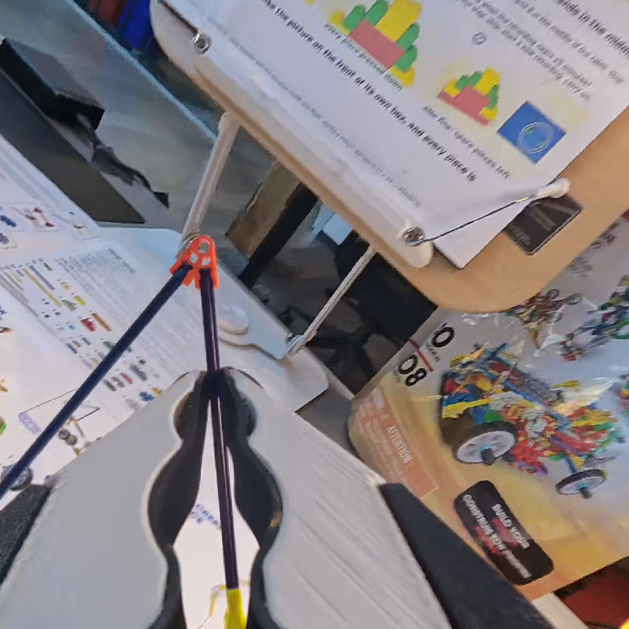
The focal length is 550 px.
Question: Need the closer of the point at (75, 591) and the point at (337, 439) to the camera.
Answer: the point at (75, 591)

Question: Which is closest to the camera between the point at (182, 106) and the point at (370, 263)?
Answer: the point at (370, 263)

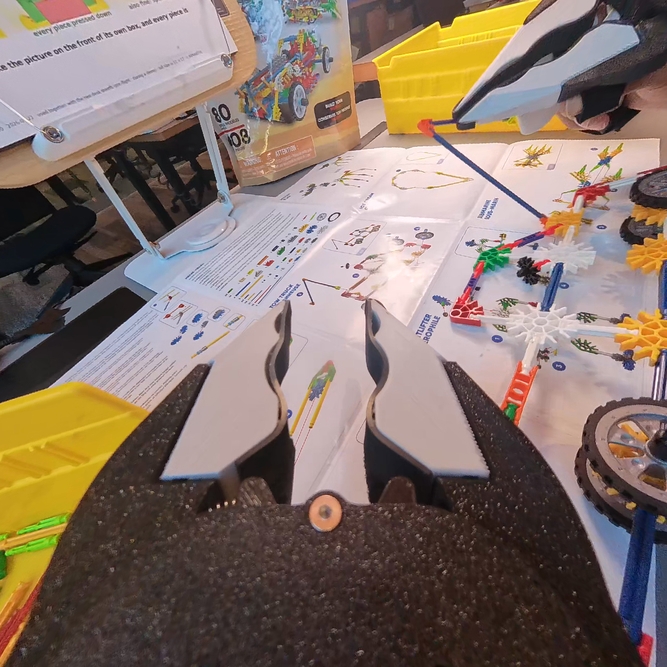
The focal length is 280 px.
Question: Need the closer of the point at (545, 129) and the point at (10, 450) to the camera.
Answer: the point at (10, 450)

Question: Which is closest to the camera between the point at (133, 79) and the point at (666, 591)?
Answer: the point at (666, 591)

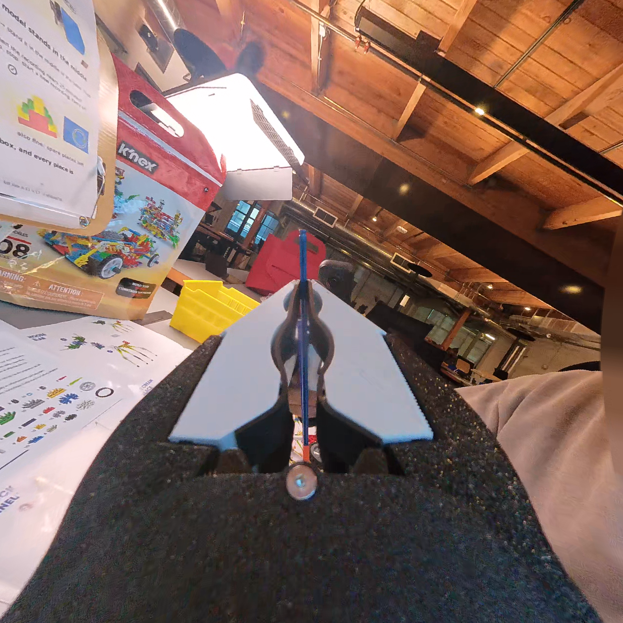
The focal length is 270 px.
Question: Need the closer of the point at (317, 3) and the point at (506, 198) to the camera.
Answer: the point at (317, 3)

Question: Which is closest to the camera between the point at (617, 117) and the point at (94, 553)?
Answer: the point at (94, 553)

